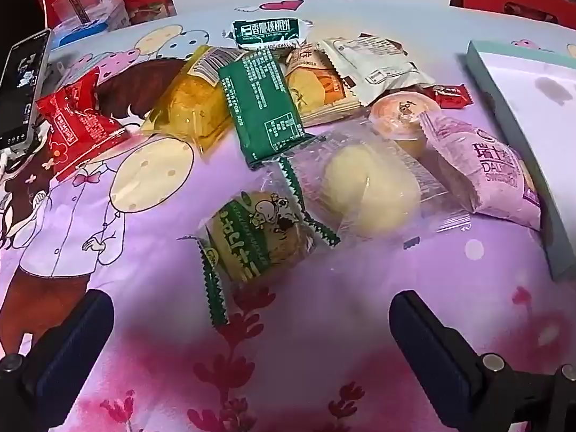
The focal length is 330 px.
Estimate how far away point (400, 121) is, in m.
0.184
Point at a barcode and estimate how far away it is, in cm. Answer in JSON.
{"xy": [216, 57], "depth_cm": 22.2}
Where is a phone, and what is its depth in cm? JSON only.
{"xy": [12, 125], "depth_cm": 27.7}
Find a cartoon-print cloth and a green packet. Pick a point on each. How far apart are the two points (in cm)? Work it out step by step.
Cartoon-print cloth: pixel (296, 414), depth ≈ 13.3 cm
Green packet: pixel (264, 112), depth ≈ 19.8 cm
Difference in the image plane ≈ 15.7 cm
Depth difference = 19.8 − 13.3 = 6.5 cm
Straight-line distance = √(difference in the image plane² + depth difference²) = √(15.7² + 6.5²) = 17.0 cm
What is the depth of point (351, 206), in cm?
16.1
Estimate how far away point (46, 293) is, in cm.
18.8
